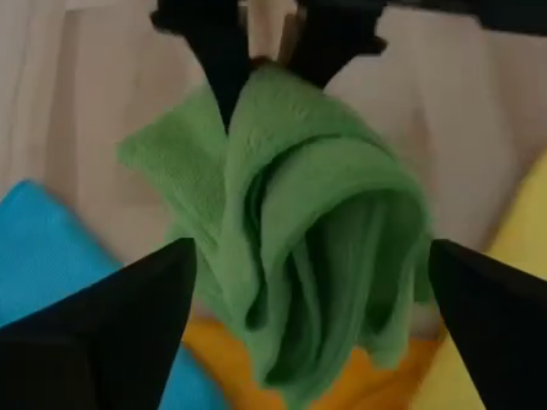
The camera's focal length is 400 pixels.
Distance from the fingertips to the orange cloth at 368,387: 105 millimeters.
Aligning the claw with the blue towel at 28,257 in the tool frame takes 154 millimeters left and 55 millimeters down.
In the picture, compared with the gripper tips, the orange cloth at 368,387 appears lower.
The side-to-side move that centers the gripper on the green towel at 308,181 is 5 millimeters left.
